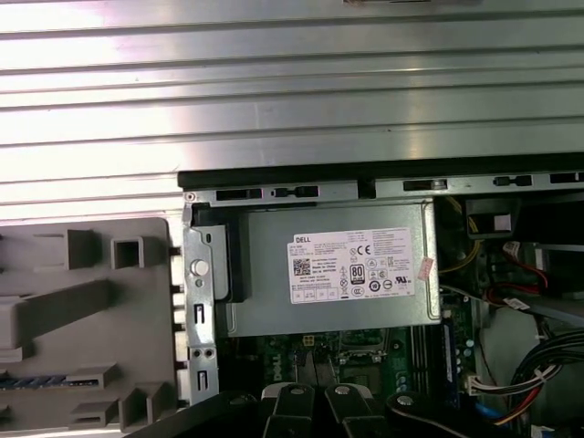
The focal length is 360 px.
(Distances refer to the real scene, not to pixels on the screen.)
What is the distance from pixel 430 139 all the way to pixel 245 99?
0.205 m

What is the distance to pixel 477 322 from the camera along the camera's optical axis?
37.1 centimetres

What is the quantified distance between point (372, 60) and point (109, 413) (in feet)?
1.488

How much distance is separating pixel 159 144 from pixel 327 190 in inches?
9.55

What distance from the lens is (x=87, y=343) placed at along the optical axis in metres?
0.367

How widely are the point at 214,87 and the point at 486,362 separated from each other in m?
0.407

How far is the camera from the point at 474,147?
1.281 ft

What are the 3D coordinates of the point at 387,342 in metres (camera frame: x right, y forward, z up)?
(0.094, 0.356, -0.118)

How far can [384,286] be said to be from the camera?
0.224 m

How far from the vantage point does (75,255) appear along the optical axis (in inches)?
13.47

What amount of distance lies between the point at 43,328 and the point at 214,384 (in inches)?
6.00

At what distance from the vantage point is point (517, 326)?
0.373m

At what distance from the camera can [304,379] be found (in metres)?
0.358

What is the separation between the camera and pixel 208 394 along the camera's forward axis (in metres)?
0.204

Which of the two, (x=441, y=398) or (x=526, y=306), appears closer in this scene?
(x=526, y=306)

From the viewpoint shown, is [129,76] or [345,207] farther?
[129,76]

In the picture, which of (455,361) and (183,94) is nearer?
(455,361)

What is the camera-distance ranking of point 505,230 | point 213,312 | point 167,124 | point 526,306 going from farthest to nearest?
point 167,124
point 526,306
point 505,230
point 213,312

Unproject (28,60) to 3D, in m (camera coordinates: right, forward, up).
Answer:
(-0.284, 0.384, 0.175)

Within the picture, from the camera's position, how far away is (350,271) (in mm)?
224

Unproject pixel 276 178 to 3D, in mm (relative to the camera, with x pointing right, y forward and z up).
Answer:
(-10, 214, 27)

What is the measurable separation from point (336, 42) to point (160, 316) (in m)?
0.347

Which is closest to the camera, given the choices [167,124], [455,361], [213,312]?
[213,312]
